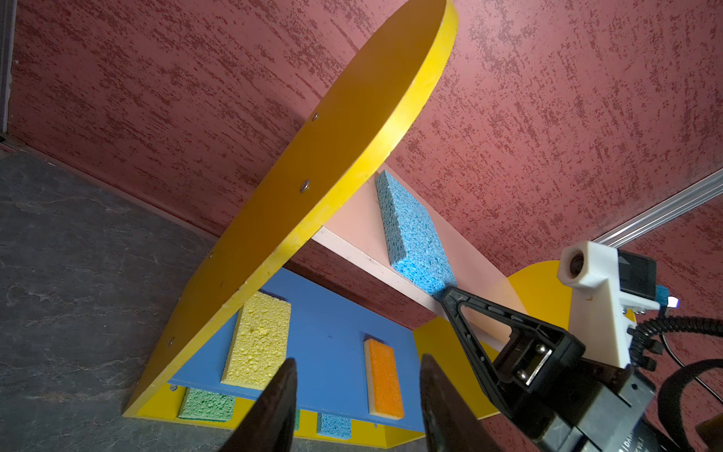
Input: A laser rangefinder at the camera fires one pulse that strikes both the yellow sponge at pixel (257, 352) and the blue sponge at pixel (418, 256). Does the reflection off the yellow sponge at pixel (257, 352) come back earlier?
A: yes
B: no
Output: B: no
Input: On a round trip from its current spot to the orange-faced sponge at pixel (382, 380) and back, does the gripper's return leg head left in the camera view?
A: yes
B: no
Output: A: yes
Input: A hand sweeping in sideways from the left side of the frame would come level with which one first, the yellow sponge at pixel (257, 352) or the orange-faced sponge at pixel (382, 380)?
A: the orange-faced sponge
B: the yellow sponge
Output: B: the yellow sponge
